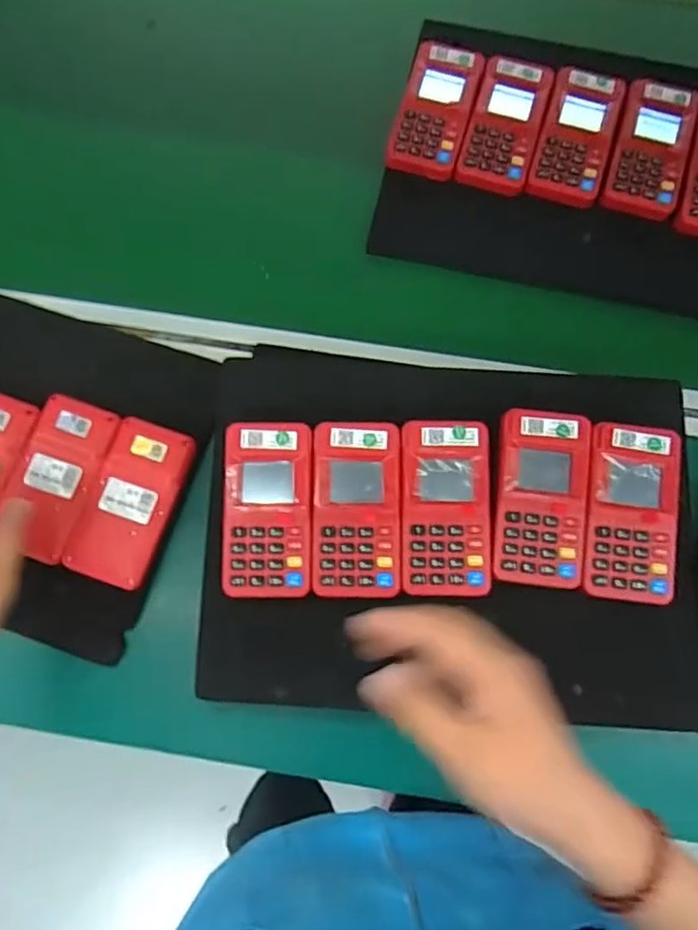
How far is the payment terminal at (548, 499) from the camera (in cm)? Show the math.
Endpoints: (547, 412), (536, 586)
Actual size: about 12.3 cm
Size in the image = sqrt((547 - 536)^2 + (586 - 412)^2) = 174 px
Focal length: about 600 px
Depth = focal length * actual size / size in the image = 600 * 12.3 / 174 = 42.4 cm
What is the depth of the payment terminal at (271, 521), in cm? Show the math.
Endpoints: (270, 422), (267, 598)
Actual size: about 12.6 cm
Size in the image = sqrt((270 - 267)^2 + (598 - 422)^2) = 176 px
Depth = focal length * actual size / size in the image = 600 * 12.6 / 176 = 43.0 cm
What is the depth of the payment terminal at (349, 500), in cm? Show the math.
Endpoints: (355, 422), (355, 597)
Actual size: about 12.5 cm
Size in the image = 597 - 422 = 175 px
Depth = focal length * actual size / size in the image = 600 * 12.5 / 175 = 42.9 cm
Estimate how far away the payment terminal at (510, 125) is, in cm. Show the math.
Endpoints: (521, 60), (485, 190)
Actual size: about 11.9 cm
Size in the image = sqrt((521 - 485)^2 + (190 - 60)^2) = 135 px
Depth = focal length * actual size / size in the image = 600 * 11.9 / 135 = 52.9 cm
